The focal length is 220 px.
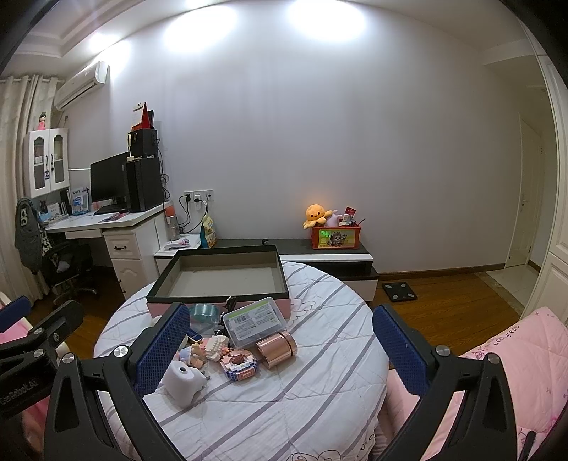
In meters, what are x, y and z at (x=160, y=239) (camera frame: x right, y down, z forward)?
(-0.870, -0.030, 1.443)

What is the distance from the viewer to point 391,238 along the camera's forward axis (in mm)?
1664

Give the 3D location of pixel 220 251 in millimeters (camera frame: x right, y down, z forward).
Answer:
(-161, 23, 587)

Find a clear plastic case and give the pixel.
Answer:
(255, 321)

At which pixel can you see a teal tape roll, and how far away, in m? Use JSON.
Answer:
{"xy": [204, 314], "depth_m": 0.351}

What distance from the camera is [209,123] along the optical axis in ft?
4.527

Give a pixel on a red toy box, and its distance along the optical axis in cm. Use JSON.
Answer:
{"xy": [333, 234], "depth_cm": 143.9}

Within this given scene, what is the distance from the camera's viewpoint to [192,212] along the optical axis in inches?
63.49

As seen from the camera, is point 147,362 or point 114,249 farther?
point 114,249

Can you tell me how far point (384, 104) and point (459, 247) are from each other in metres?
1.559

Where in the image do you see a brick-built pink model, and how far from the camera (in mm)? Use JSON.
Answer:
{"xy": [239, 364], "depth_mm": 289}

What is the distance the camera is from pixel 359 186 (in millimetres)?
1530

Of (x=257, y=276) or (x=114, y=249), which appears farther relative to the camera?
(x=114, y=249)

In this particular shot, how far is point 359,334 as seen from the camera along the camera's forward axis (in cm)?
34.7

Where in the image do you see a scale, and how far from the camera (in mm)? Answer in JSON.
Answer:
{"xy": [399, 290], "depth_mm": 1599}

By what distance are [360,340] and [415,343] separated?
30.3cm

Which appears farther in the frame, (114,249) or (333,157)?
(333,157)

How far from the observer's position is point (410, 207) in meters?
1.568

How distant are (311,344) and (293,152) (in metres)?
1.388

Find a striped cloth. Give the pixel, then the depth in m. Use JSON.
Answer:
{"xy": [319, 389], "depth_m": 0.249}

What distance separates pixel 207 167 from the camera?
59.02 inches

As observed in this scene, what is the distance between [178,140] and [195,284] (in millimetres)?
1395

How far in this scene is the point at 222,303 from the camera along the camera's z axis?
0.376m
